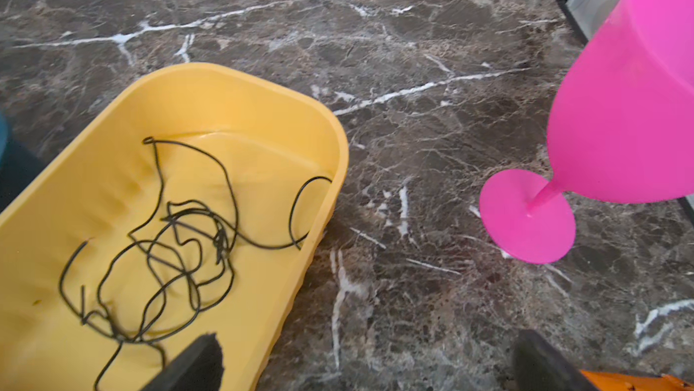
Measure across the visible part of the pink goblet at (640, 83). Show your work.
Physical span ≈ 7.6 cm
Edges: (610, 15), (689, 193)
Span in the image = √((689 - 610)² + (193 - 15)²) = 195 px
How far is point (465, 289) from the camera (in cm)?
23.2
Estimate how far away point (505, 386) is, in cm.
20.5
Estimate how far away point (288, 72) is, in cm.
32.9
